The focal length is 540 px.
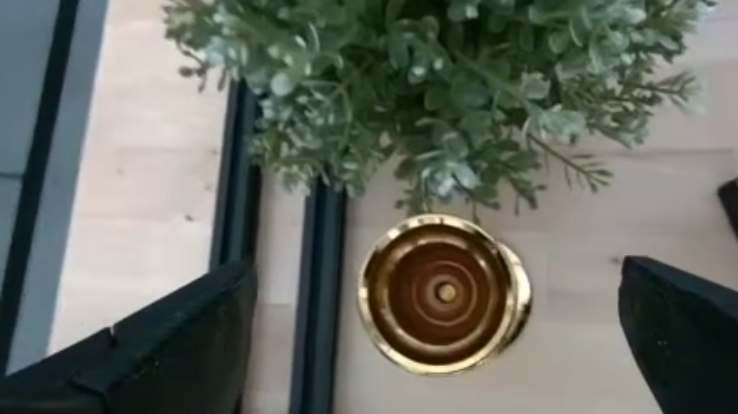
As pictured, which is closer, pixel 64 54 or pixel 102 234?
pixel 102 234

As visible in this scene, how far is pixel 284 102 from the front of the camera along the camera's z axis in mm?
168

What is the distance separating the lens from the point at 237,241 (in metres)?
0.313

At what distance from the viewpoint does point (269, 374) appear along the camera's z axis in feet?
1.005

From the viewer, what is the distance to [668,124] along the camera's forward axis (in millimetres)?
285

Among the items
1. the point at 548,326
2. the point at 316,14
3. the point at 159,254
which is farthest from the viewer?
the point at 159,254

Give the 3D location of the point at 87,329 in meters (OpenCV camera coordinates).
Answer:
(-0.171, 0.075, 0.336)

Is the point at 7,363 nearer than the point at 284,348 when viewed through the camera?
No

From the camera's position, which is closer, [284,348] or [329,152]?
[329,152]

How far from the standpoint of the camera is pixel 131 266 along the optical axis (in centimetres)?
33.2

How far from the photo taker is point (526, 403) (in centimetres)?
28.4

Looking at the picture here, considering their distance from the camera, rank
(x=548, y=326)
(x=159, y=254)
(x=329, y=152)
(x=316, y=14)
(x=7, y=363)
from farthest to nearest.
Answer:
1. (x=7, y=363)
2. (x=159, y=254)
3. (x=548, y=326)
4. (x=329, y=152)
5. (x=316, y=14)

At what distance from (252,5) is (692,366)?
0.128m

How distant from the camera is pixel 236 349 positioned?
9.7cm

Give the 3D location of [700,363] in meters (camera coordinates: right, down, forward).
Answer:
(0.050, 0.023, 0.081)

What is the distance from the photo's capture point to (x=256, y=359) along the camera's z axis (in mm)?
310

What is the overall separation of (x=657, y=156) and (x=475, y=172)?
0.558 ft

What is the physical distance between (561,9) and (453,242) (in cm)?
17.9

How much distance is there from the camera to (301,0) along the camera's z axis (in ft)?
0.428

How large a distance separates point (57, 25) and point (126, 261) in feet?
4.214

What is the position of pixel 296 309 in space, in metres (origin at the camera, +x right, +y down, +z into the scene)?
(-0.040, 0.056, 0.302)

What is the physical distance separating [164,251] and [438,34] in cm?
24.8
